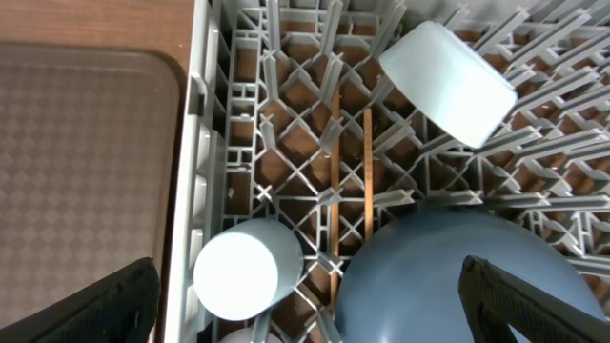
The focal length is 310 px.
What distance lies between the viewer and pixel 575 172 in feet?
1.054

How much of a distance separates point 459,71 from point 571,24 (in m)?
0.148

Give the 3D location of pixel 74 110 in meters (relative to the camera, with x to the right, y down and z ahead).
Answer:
(-0.233, -0.062, 0.315)

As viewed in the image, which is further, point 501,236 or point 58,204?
point 58,204

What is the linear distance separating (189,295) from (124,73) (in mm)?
242

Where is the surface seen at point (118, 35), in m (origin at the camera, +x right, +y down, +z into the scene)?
(-0.199, -0.146, 0.333)

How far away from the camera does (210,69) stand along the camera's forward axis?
251mm

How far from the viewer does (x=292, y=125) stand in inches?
11.91

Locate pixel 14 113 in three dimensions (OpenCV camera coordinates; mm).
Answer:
(-292, -57, 311)

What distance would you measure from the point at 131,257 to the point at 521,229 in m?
0.337

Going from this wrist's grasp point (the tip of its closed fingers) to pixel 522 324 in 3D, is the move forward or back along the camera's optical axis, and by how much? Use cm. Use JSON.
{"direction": "back", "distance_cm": 2.5}

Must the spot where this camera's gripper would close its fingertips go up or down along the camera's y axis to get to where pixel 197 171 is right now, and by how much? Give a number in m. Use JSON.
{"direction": "up", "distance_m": 0.034}

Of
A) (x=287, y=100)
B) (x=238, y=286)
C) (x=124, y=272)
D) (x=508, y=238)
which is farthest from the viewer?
(x=287, y=100)

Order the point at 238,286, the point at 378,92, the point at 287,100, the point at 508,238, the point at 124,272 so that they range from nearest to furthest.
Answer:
the point at 124,272 < the point at 238,286 < the point at 508,238 < the point at 378,92 < the point at 287,100

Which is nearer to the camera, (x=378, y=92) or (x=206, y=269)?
(x=206, y=269)

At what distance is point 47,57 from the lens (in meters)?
0.319

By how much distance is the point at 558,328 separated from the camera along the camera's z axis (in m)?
0.060

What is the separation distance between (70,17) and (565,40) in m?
0.537

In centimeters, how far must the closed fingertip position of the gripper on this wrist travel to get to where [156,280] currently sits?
4.5

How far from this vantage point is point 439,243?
21.8cm

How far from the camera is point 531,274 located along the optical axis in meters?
0.207

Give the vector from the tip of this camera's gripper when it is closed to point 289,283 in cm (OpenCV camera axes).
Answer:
(-0.9, 5.0, 13.6)

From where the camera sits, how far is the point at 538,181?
32.0 centimetres

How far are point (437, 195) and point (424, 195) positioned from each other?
0.82 inches

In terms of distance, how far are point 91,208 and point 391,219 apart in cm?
29.3

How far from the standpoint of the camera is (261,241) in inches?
8.05

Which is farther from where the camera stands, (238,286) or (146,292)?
(238,286)
